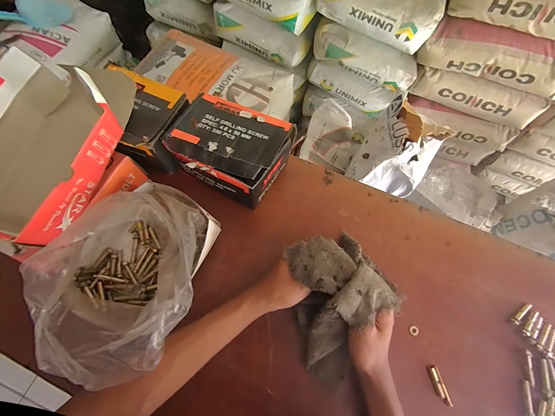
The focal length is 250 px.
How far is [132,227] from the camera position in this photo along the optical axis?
1.354 feet

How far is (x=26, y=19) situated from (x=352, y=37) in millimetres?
1094

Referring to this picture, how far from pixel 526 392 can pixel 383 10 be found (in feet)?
2.84

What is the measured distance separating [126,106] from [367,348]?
47.6cm

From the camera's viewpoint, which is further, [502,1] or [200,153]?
[502,1]

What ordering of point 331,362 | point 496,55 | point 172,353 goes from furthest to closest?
1. point 496,55
2. point 331,362
3. point 172,353

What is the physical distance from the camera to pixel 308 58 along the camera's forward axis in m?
0.95

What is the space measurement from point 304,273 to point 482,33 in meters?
0.85

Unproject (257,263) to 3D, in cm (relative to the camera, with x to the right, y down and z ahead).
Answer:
(-3.3, 9.2, 41.2)

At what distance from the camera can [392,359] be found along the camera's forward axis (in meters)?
0.38

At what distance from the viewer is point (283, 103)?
83.6cm

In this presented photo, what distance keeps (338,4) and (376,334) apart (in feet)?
2.71

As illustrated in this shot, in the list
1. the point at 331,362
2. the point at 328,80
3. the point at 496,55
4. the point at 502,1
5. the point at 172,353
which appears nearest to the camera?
the point at 172,353

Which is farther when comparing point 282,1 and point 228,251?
point 282,1

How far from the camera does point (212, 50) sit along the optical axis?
85.5cm

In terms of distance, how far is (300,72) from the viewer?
38.38 inches

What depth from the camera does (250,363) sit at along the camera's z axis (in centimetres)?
36.2

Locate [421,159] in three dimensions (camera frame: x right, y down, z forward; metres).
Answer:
(0.360, -0.121, 0.623)

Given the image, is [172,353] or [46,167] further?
[46,167]

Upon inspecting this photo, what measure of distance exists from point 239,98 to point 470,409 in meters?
0.86

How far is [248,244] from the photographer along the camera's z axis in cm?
42.1

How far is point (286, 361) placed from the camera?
0.36 m

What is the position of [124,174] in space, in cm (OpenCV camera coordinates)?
(-25.0, -5.5, 40.4)
